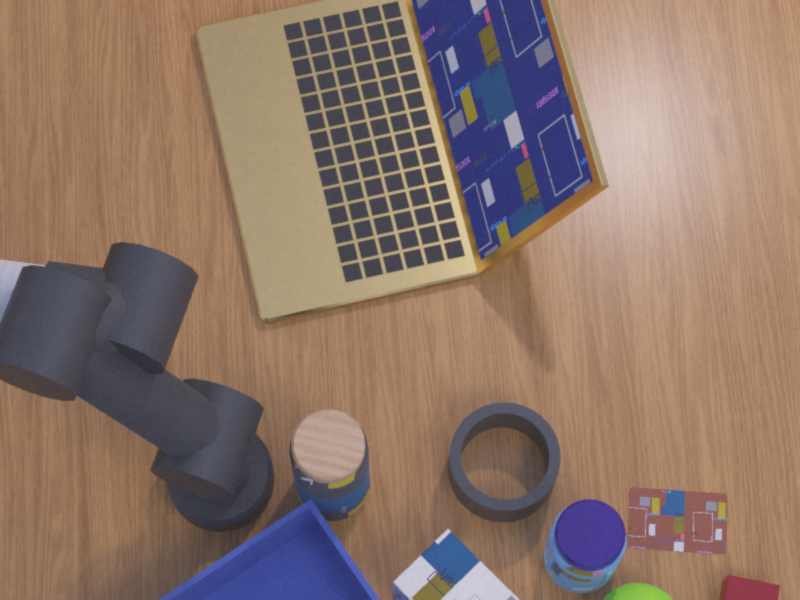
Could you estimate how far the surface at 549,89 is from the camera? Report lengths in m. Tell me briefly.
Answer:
Close to 1.71 metres.
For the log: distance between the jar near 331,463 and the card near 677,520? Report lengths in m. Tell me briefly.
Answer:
Approximately 0.33 metres.
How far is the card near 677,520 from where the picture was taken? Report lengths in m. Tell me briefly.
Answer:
1.73 metres or so.
